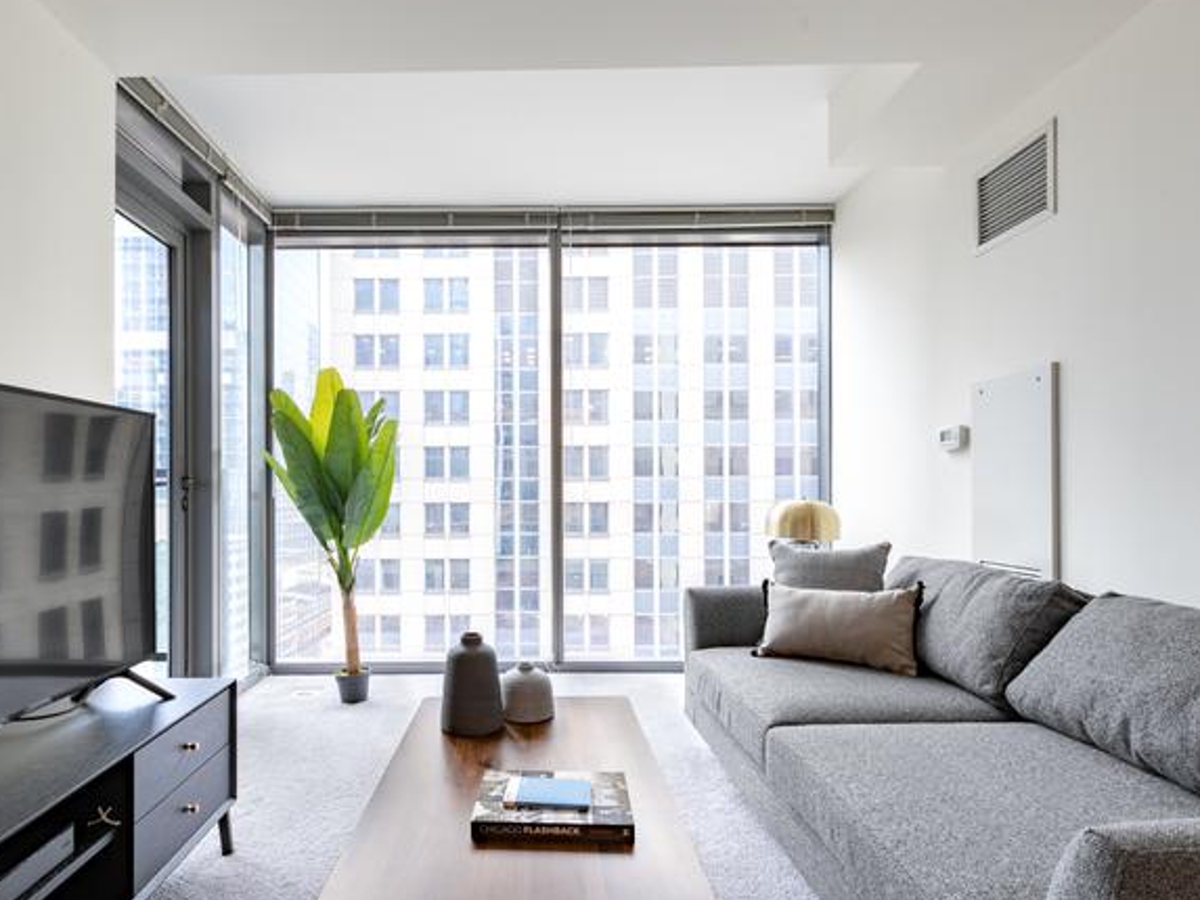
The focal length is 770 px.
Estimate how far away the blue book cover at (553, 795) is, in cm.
159.3
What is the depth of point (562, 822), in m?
1.482
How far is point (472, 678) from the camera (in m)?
2.078
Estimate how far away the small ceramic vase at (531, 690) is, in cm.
216.0
